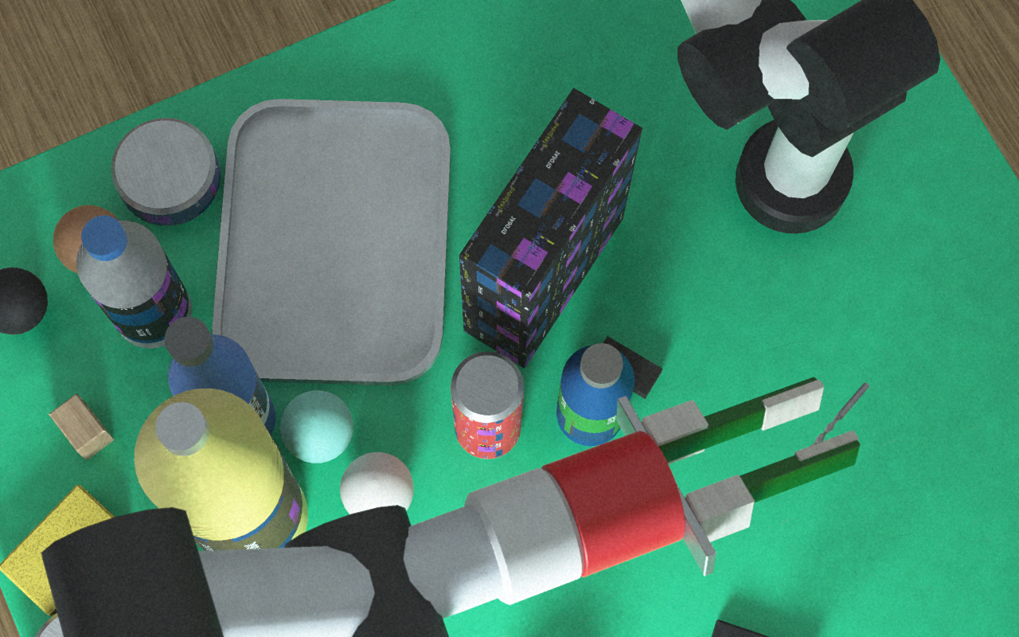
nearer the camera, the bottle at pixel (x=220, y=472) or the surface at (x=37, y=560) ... bottle at pixel (x=220, y=472)
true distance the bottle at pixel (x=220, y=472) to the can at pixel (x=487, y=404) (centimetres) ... 23
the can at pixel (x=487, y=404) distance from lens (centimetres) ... 119
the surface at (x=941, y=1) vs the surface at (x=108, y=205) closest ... surface at (x=108, y=205)
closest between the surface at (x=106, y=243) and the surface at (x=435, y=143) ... surface at (x=106, y=243)
